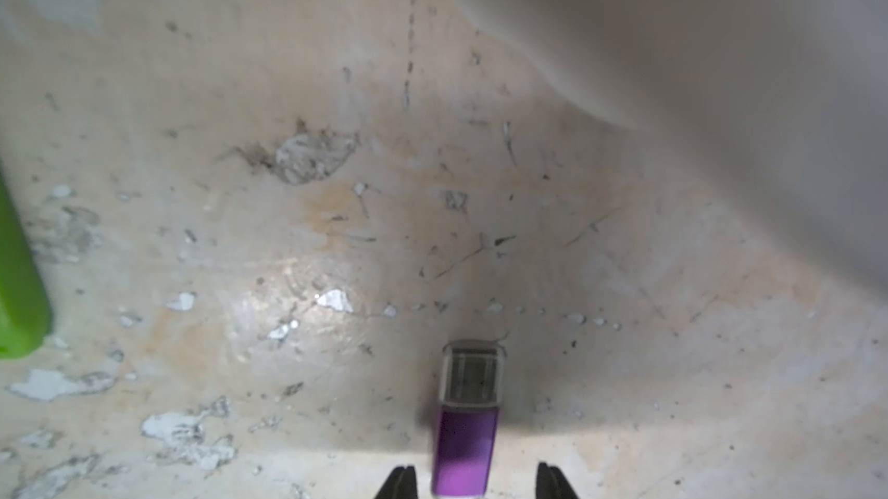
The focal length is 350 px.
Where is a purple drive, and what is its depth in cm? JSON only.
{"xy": [473, 357], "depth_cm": 8.7}
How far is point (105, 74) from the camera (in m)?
0.064
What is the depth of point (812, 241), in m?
0.091
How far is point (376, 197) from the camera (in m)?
0.077
